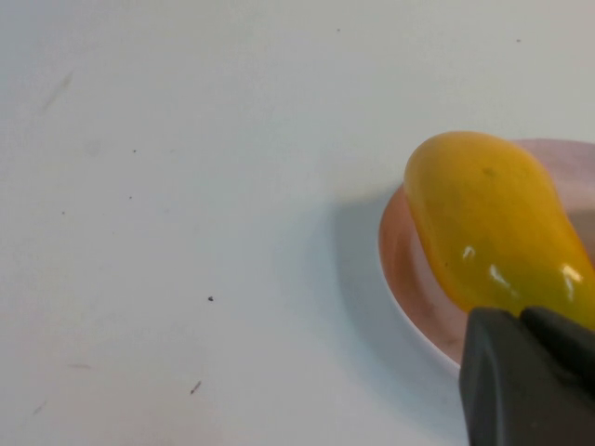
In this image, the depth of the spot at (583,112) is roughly 391 millimetres.
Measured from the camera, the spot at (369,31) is 507 millimetres away.
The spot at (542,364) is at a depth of 87 millimetres.
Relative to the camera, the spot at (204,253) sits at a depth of 307 millimetres.
